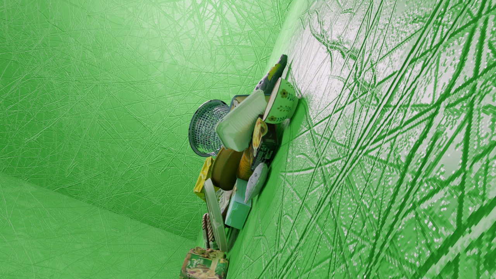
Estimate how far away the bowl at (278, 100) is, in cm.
85.7
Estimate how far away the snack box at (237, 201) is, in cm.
101.6
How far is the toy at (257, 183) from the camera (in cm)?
88.3
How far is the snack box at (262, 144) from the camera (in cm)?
92.5
